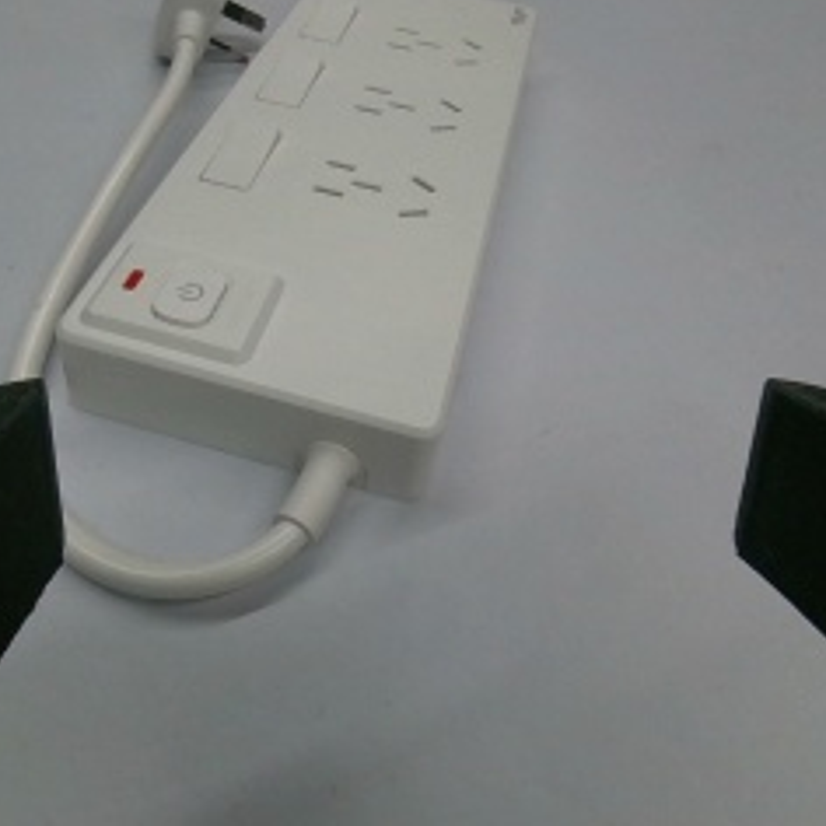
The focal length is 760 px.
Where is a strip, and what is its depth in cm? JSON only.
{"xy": [309, 250], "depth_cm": 18.7}
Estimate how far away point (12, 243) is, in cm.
21.4
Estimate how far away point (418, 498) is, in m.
0.173
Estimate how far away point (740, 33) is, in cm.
34.6
